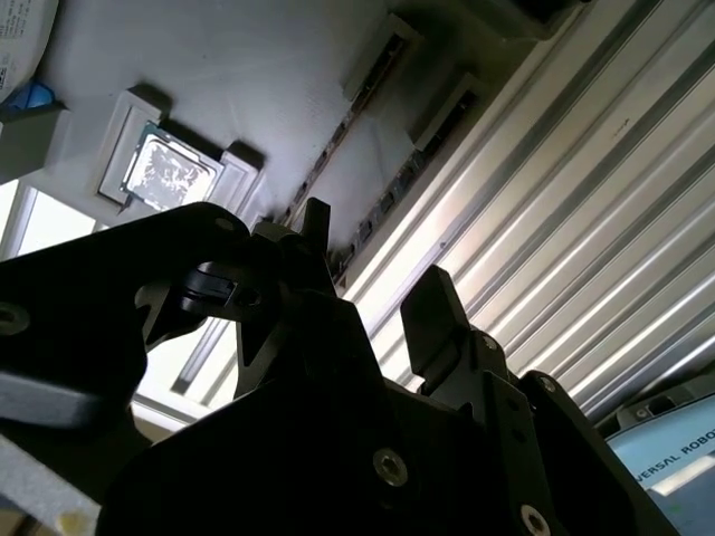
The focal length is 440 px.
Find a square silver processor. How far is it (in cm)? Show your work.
Location: (170, 175)
Edge pixels: (134, 155), (209, 195)
Apparent size = sqrt((209 - 134)**2 + (195 - 155)**2) = 85 px
Physical size ~ 3.7 cm
Distance from the camera = focal length * physical size / apparent size = 440 * 3.7 / 85 = 19.2 cm
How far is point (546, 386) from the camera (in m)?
0.109
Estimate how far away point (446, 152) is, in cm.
18.6
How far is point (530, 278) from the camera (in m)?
0.249
